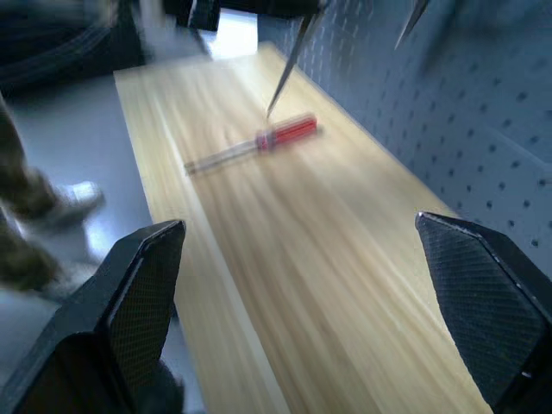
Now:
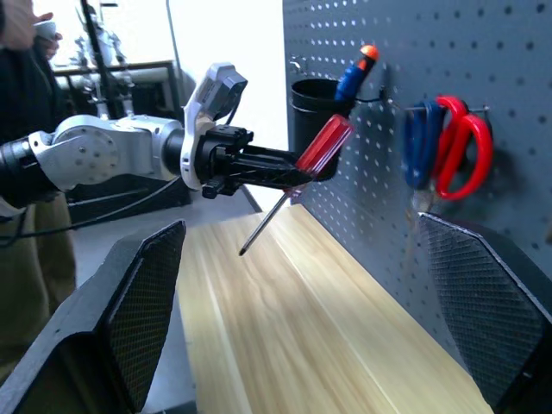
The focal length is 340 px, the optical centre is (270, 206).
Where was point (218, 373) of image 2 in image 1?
[183, 212]
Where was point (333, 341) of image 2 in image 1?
[308, 176]
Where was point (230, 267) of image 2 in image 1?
[189, 110]
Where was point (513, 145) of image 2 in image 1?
out of view
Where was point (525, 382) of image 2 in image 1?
on the gripper
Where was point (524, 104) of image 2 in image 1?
out of view
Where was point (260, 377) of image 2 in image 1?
[230, 213]
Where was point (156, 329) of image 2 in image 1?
on the gripper
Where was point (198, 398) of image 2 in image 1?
hidden
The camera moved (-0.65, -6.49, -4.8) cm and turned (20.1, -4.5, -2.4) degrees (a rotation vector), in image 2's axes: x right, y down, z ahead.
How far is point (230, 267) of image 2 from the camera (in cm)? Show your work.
Same point in image 1: (189, 110)
Lens distortion: small
Without the rotation = (189, 110) rotated by (-20.1, 4.5, 2.4) degrees = (221, 230)
Shift in y = 230 - 267 = -37 px
Pixels from centre = 230 - 206 = 24 px
Depth = (focal length * move down - pixels from centre * move ahead) / shift = (340 * (-6.49) - 24 * (-4.8)) / (-37) = (-2206.6 - (-115.2)) / (-37) = -2091.4 / (-37) = 56.5 cm
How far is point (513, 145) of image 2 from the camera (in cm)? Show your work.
Same point in image 1: out of view, so can't triangulate
Depth by eye: about 26.3 cm
